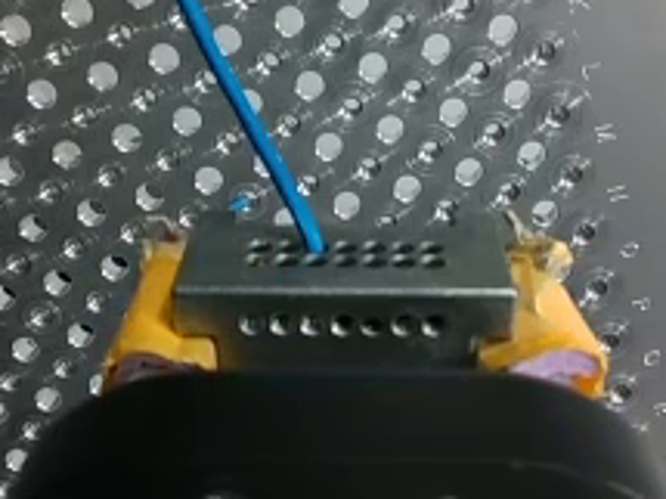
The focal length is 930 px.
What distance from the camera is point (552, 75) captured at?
27.7 cm

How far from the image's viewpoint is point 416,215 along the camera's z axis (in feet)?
0.974

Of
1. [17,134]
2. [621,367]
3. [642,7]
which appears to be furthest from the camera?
[621,367]

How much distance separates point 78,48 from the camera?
0.920 feet

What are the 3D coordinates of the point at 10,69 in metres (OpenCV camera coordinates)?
(-0.099, -0.055, 0.284)

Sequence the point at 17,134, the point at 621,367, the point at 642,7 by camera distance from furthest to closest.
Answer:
the point at 621,367 → the point at 17,134 → the point at 642,7

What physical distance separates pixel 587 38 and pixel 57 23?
158mm

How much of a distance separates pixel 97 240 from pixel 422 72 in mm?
118

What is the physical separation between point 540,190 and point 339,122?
6.7cm

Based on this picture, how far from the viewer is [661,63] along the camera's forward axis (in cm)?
27.5

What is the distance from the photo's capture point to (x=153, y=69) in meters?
0.282

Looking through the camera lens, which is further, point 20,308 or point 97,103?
point 20,308

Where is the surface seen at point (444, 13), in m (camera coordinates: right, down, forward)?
(0.033, -0.070, 0.272)

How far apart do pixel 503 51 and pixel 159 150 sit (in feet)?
0.362

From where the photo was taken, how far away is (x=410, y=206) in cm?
29.5

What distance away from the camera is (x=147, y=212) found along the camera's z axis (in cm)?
29.9

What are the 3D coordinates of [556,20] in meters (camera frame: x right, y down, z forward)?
(0.066, -0.068, 0.271)

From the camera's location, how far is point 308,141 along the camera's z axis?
288 millimetres

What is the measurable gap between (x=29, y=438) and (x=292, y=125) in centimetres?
14.9

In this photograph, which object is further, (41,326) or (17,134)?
(41,326)

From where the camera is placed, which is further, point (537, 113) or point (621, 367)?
point (621, 367)

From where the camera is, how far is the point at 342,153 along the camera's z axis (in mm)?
289

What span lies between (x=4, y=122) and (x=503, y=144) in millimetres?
156
